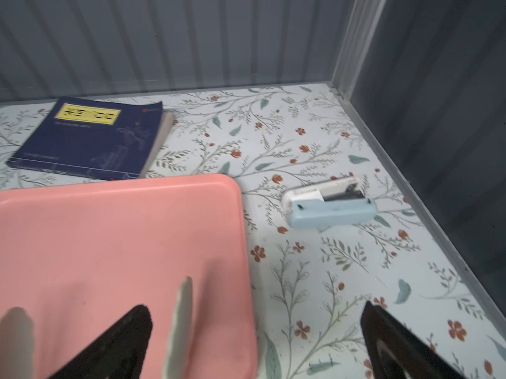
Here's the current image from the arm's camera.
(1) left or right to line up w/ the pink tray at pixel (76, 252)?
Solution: The pink tray at pixel (76, 252)? left.
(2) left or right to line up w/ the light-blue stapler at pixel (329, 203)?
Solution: The light-blue stapler at pixel (329, 203)? right.
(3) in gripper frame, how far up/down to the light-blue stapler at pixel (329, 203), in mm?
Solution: Move 32 mm down.
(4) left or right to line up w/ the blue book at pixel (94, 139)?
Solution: The blue book at pixel (94, 139)? left.
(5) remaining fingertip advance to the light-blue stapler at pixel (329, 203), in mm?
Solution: About 155 mm.
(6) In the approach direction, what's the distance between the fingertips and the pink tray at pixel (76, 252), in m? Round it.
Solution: The pink tray at pixel (76, 252): 0.11 m.
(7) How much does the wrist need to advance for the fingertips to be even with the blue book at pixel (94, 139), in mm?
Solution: Something like 248 mm.
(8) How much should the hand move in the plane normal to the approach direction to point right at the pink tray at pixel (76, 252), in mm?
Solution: Go 191 mm left and 65 mm down.
